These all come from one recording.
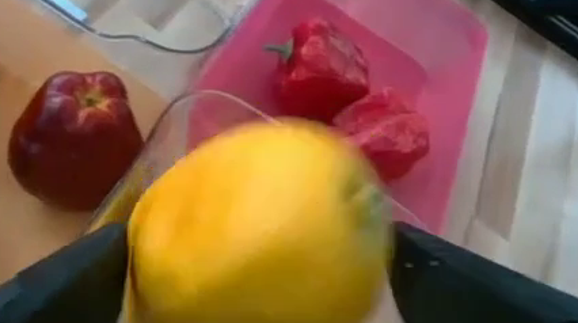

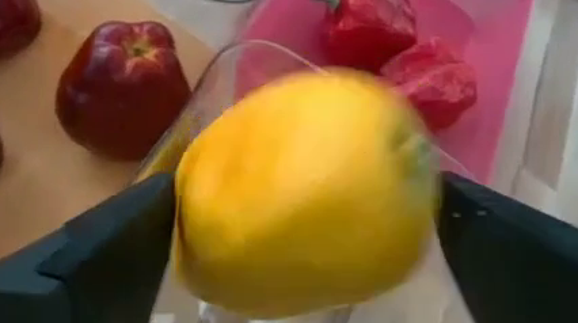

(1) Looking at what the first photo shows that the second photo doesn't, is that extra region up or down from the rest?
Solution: up
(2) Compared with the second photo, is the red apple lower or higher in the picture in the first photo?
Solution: lower
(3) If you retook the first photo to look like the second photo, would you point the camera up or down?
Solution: down
